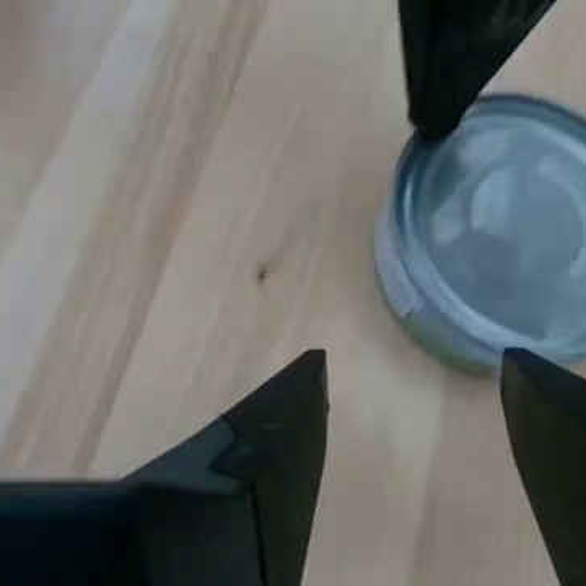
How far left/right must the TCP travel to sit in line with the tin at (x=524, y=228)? That's 3.9 cm to the right.
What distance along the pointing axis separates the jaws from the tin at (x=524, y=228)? The tin at (x=524, y=228) is 5.8 cm ahead.
